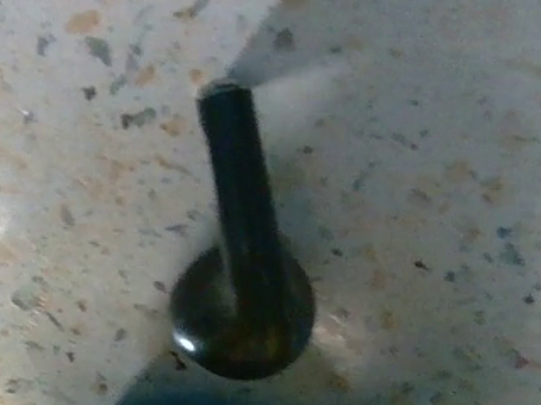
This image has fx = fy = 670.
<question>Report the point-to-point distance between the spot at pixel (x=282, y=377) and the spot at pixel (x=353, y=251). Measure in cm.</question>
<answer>2.1</answer>
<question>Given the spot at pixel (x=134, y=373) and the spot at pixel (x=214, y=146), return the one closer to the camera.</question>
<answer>spot at pixel (x=214, y=146)</answer>
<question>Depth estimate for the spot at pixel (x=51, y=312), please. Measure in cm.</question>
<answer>8.4</answer>
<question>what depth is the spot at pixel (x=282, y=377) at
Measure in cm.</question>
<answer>8.7</answer>
